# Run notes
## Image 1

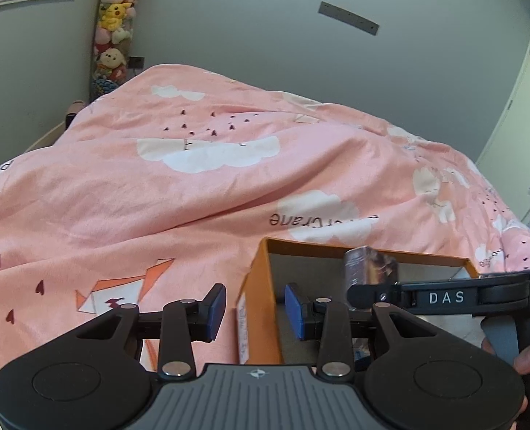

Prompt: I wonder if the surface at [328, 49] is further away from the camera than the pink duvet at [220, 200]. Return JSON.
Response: {"answer": true}

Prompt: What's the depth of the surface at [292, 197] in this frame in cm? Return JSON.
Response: {"answer_cm": 39.4}

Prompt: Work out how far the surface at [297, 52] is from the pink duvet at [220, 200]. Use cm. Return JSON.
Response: {"answer_cm": 169.7}

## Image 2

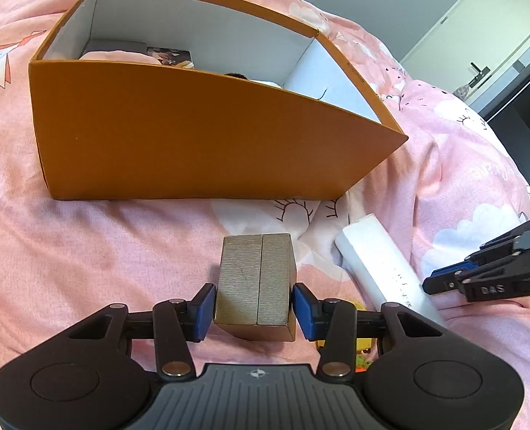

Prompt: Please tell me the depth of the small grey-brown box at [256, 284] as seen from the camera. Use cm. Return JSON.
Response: {"answer_cm": 15.0}

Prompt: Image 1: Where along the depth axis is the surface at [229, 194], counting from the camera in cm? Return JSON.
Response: {"answer_cm": 34.0}

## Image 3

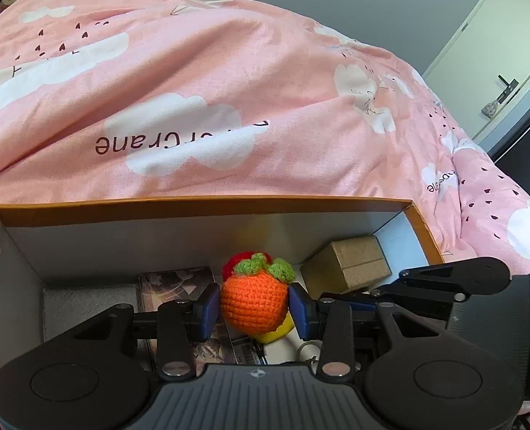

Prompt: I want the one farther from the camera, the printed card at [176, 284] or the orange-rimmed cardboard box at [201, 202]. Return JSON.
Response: {"answer": "printed card"}

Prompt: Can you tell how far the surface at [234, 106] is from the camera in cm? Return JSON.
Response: {"answer_cm": 27.5}

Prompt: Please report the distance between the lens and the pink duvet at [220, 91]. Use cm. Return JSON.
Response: {"answer_cm": 26.3}

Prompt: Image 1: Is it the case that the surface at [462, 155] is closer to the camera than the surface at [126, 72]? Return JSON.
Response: {"answer": true}

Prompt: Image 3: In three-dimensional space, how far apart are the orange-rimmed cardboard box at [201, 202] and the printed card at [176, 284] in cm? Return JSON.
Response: {"answer_cm": 9.0}

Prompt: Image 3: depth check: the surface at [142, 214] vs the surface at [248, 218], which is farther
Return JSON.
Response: {"answer": "surface at [248, 218]"}

